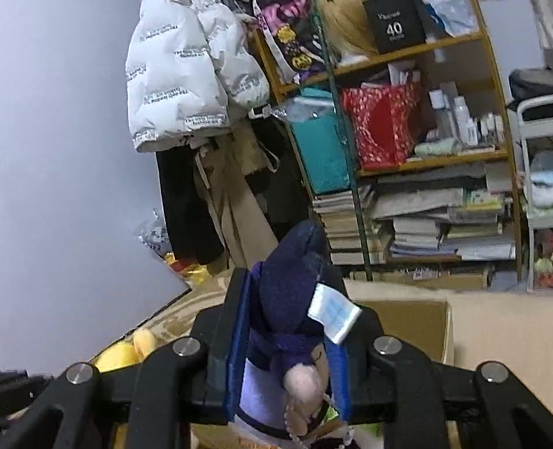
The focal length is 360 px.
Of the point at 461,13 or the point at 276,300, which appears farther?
the point at 461,13

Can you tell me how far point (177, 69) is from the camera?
0.920 metres

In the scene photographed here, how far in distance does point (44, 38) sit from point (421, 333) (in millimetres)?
1535

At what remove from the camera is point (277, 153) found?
52.88 inches

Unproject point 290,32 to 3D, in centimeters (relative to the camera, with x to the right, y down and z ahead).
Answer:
(4.1, -58.6, 97.9)

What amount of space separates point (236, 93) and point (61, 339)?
3.660 ft

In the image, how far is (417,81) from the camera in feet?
3.133

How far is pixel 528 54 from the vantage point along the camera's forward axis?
82.6 cm

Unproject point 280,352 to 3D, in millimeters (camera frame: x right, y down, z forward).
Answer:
(1, 39, 102)

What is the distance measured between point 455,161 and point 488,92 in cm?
27.9

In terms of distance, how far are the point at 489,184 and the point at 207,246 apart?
3.226ft

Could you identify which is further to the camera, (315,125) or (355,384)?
(315,125)

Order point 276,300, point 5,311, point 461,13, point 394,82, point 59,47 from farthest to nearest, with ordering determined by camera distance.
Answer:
point 59,47
point 5,311
point 394,82
point 461,13
point 276,300

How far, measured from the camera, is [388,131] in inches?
38.82

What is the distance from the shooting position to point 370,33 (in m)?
0.922

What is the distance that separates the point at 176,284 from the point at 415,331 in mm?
1308

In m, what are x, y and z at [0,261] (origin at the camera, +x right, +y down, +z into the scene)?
(-0.985, 0.161, 0.991)

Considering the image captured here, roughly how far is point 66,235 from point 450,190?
134.4cm

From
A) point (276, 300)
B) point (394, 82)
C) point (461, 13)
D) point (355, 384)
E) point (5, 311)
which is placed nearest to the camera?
point (355, 384)

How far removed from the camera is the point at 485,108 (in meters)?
0.949

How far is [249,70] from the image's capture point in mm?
1037

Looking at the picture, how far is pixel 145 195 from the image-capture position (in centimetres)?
139.5

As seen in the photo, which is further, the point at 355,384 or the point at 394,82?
the point at 394,82
